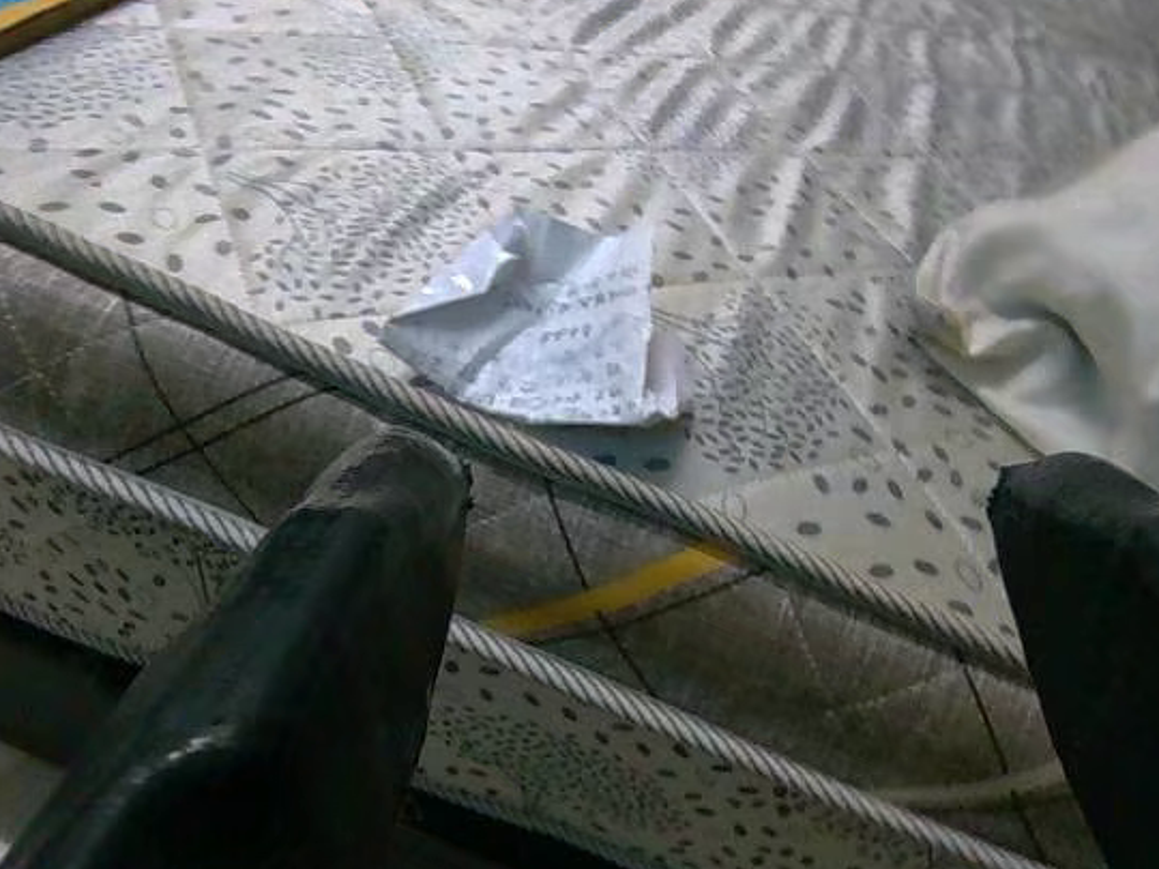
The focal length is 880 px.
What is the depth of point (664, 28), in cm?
55.0
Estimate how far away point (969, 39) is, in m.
0.727
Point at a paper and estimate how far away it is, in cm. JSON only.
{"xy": [531, 329], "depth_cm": 29.6}
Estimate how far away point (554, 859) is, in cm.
40.6
